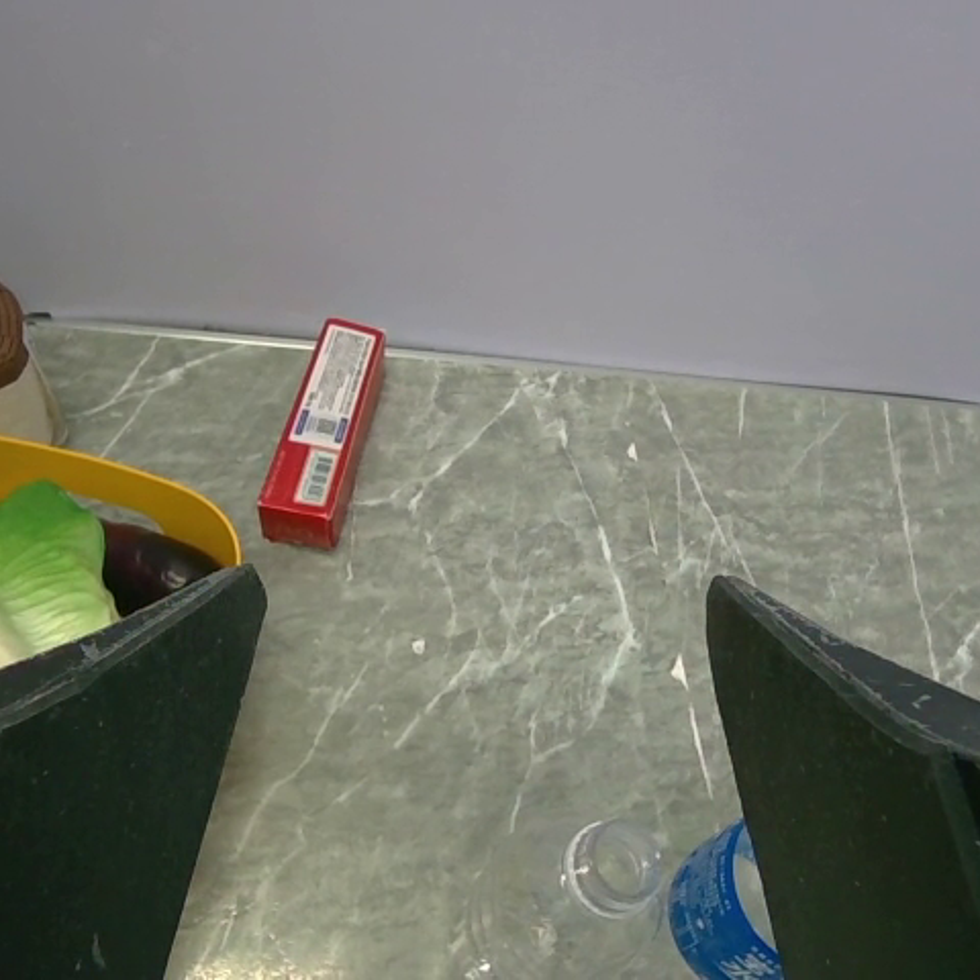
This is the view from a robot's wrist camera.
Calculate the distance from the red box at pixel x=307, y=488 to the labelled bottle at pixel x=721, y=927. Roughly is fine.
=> About 351 millimetres.
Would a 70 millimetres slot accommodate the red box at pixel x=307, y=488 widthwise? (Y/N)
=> Y.
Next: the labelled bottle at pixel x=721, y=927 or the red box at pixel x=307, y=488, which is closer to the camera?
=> The labelled bottle.
